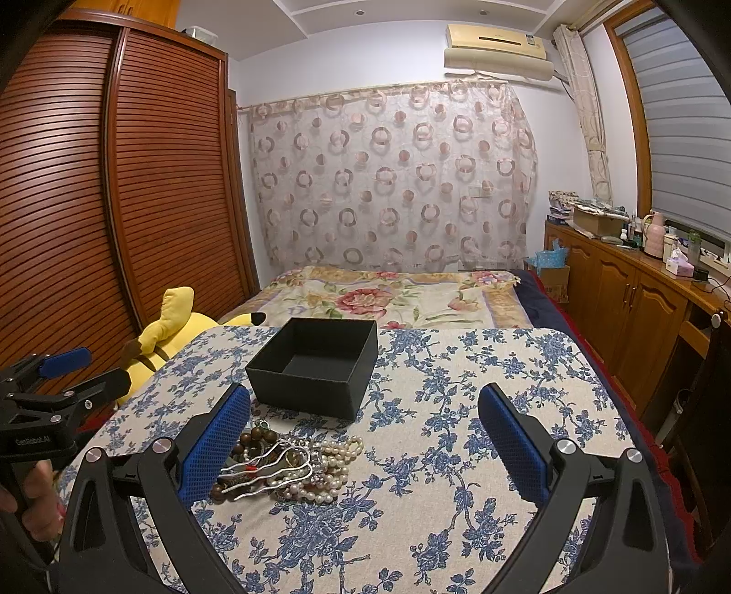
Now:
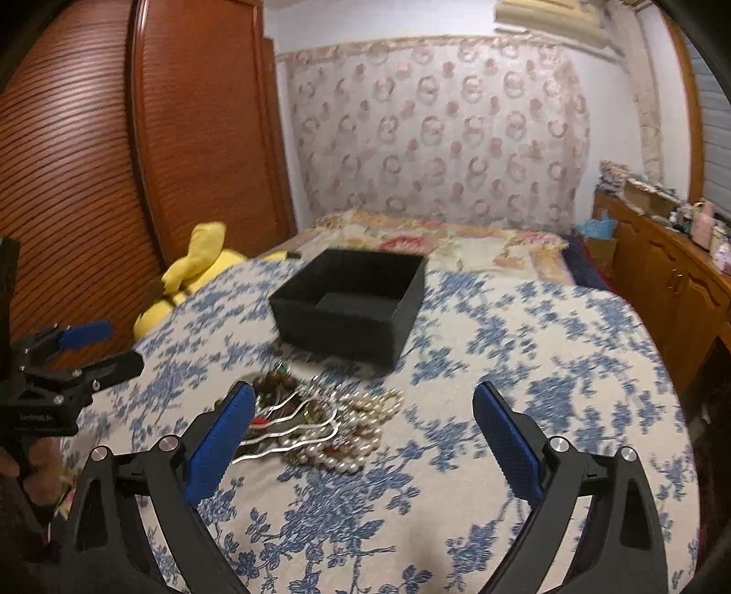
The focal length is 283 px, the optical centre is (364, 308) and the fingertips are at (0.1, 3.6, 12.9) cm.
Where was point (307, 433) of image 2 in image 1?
[289, 474]
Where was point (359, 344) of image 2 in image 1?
[323, 402]
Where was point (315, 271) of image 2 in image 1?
[281, 341]
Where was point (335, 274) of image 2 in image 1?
[298, 341]
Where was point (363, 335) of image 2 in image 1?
[326, 394]
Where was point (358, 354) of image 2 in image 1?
[323, 410]
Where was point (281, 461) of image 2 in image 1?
[270, 499]
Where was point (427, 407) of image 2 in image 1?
[384, 448]
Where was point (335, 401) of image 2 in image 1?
[309, 448]
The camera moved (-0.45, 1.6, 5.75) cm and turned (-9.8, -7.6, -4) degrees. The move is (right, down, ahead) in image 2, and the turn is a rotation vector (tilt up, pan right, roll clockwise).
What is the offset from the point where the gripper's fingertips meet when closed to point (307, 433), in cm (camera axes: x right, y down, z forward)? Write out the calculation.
In image 1: (289, 474)
Lens distortion: too large to triangulate
Estimated depth: about 19.0 cm
Right of the camera: about -4.1 cm
Down from the camera: about 9.2 cm
From the fingertips = (right, down, depth) - fingertips = (-4.1, 9.2, 19.0) - (0.1, 3.6, 12.9) = (-4.2, 5.6, 6.1) cm
If I closed now, would that point be between the fingertips? no
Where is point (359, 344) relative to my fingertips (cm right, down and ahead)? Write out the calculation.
In image 1: (323, 402)
Lens distortion: small
Without the rotation = (323, 402) rotated by (9.8, 7.6, 4) degrees = (357, 348)
Shift in y = 348 - 344 = 4 px, too small to triangulate
Estimated depth: about 24.6 cm
Right of the camera = (x - centre x) * depth / focal length = (359 - 364) * 24.6 / 283 = -0.4 cm
Down from the camera = (y - centre y) * depth / focal length = (344 - 308) * 24.6 / 283 = 3.1 cm
From the fingertips = (right, down, depth) - fingertips = (-0.4, 3.1, 24.6) - (0.1, 3.6, 12.9) = (-0.5, -0.5, 11.7) cm
If I closed now, would that point be between the fingertips? no
